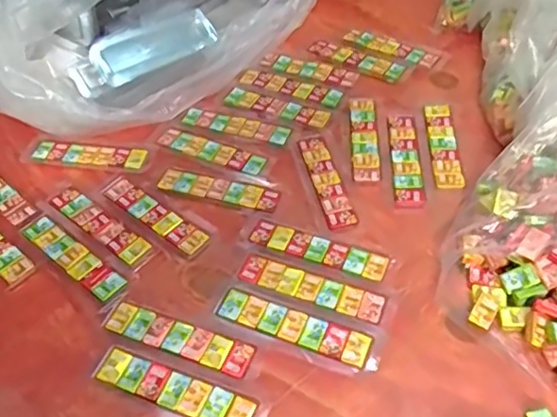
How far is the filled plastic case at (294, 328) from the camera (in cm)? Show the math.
Opposite edges: (220, 302), (368, 354)
True size ≈ 12.0 cm
Size in the image = √((368 − 220)² + (354 − 302)²) = 157 px
Focal length ≈ 560 px
Depth = focal length × true size / size in the image = 560 × 12.0 / 157 = 42.8 cm
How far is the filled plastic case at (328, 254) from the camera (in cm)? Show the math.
Opposite edges: (253, 230), (386, 271)
True size ≈ 11.9 cm
Size in the image = √((386 − 253)² + (271 − 230)²) = 139 px
Depth = focal length × true size / size in the image = 560 × 11.9 / 139 = 47.9 cm
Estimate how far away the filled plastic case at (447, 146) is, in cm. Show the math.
Opposite edges: (434, 104), (451, 189)
True size ≈ 8.5 cm
Size in the image = √((451 − 434)² + (189 − 104)²) = 87 px
Depth = focal length × true size / size in the image = 560 × 8.5 / 87 = 54.7 cm
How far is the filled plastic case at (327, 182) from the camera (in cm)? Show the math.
Opposite edges: (309, 136), (346, 227)
True size ≈ 9.2 cm
Size in the image = √((346 − 309)² + (227 − 136)²) = 98 px
Depth = focal length × true size / size in the image = 560 × 9.2 / 98 = 52.6 cm
